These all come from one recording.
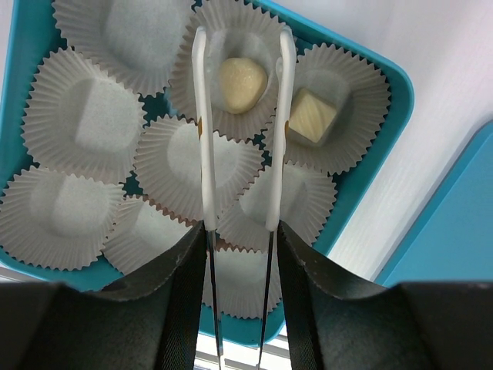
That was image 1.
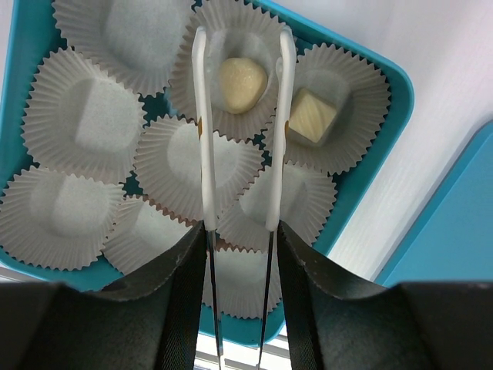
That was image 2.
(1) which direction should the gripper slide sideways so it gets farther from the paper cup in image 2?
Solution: right
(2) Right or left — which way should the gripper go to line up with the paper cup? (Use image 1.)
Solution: left
